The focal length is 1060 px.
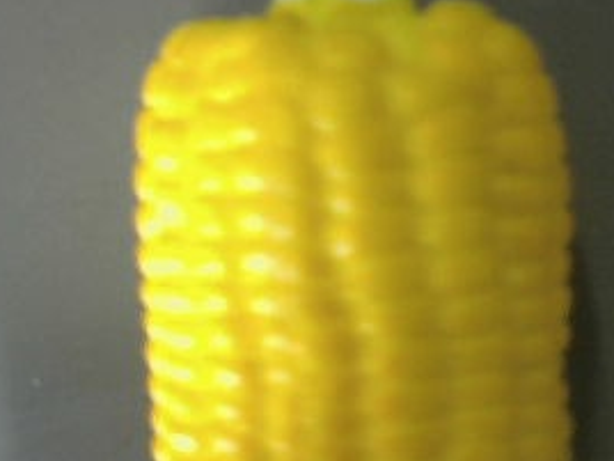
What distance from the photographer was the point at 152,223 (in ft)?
0.403

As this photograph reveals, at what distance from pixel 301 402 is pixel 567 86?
0.063m

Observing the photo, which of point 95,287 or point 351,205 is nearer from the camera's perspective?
point 351,205

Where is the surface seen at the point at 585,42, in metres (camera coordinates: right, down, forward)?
(0.039, -0.026, 0.148)

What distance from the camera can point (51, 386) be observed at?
0.506 feet

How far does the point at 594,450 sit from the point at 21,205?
0.298 ft

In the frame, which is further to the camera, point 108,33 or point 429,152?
point 108,33

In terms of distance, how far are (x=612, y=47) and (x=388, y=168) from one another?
0.052m

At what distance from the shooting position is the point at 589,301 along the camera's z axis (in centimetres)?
15.3

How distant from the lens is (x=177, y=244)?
0.394 feet

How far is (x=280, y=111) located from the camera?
114mm

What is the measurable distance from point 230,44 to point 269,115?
0.010 metres

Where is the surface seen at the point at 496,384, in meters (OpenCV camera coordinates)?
(0.021, 0.017, 0.120)

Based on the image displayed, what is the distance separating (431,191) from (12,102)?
0.066m

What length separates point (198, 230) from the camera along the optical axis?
11.9 cm

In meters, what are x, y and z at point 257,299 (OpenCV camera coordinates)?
(-0.005, 0.008, 0.117)

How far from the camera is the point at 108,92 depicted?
149mm

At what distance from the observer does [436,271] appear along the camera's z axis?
11.6cm

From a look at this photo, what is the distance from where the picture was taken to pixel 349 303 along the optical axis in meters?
0.115

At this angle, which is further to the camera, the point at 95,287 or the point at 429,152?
the point at 95,287

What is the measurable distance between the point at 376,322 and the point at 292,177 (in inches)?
0.72
